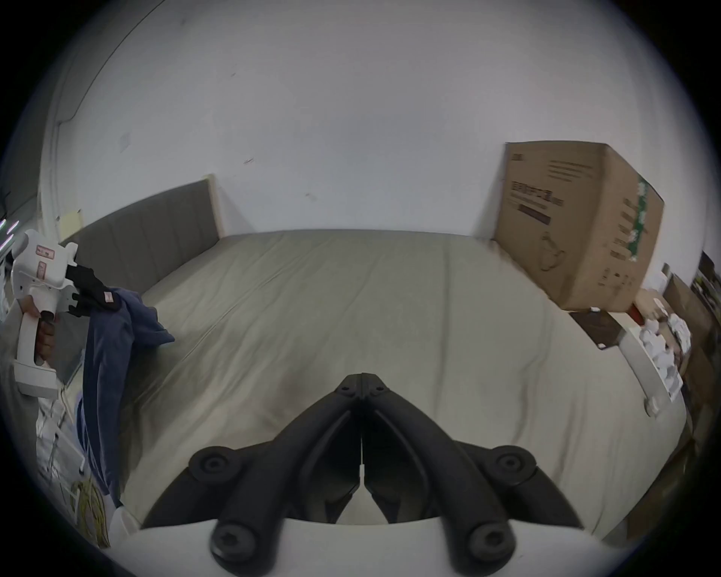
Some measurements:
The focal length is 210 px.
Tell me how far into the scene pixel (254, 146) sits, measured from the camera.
About 82.9 centimetres from the camera.
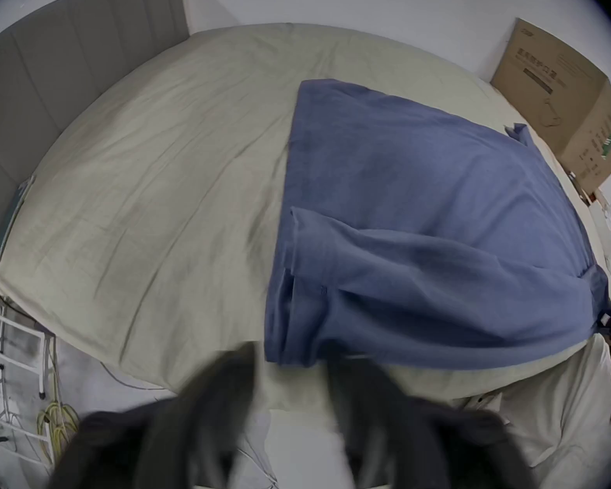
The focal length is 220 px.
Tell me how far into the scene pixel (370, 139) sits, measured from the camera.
About 21.2 centimetres from the camera.
